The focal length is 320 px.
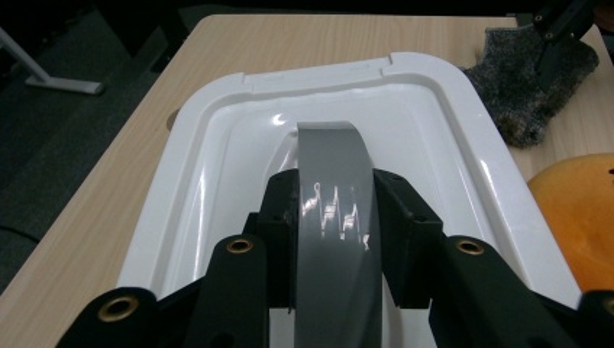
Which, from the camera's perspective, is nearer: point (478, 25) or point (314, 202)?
point (314, 202)

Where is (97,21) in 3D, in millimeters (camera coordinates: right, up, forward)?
(-1373, 1004, 2045)

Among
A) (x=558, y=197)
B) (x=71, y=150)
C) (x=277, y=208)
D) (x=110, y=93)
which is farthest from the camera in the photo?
(x=110, y=93)

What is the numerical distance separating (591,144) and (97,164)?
0.562 meters

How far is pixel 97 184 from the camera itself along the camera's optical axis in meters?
0.377

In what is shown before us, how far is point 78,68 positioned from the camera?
69.16 inches

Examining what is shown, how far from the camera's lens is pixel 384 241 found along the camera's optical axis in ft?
0.288

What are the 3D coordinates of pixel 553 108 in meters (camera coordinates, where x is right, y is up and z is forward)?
(0.261, 0.070, 0.330)

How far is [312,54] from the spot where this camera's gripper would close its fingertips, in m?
0.391

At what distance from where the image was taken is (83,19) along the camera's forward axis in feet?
6.821

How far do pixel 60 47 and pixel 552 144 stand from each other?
2.507 m

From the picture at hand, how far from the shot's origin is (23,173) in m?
1.356

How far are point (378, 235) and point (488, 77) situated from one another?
1.094 ft

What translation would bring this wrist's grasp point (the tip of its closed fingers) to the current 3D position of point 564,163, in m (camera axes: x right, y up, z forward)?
(0.178, 0.010, 0.116)

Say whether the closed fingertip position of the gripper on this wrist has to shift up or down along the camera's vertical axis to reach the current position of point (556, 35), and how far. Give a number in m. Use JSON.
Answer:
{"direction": "up", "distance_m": 0.125}

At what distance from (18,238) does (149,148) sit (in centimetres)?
120.7

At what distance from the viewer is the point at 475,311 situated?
0.178ft

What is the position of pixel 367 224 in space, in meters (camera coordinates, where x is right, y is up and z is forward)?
(0.017, -0.014, 0.091)

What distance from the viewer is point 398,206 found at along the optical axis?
0.081 meters

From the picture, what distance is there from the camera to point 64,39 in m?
1.961

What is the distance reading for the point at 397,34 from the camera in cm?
46.0

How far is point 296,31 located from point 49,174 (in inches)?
54.37

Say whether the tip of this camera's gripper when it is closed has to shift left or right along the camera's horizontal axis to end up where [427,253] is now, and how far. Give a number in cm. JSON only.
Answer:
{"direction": "right", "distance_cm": 1.9}

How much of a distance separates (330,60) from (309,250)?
1.335 feet

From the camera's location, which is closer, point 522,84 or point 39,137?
point 522,84

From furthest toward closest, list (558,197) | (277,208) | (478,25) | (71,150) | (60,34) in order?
(60,34) > (71,150) > (478,25) > (558,197) > (277,208)

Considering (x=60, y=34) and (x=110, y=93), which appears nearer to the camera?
(x=110, y=93)
